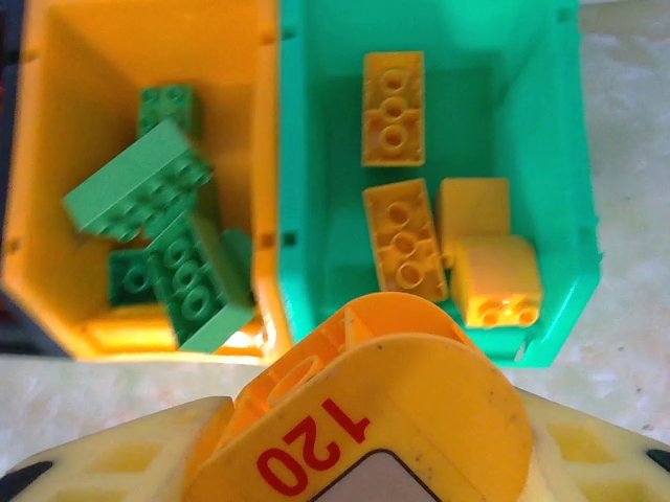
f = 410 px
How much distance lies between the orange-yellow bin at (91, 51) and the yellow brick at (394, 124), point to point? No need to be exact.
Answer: Roughly 7 in.
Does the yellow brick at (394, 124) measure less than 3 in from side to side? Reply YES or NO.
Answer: YES
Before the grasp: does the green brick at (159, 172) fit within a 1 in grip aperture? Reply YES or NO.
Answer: NO
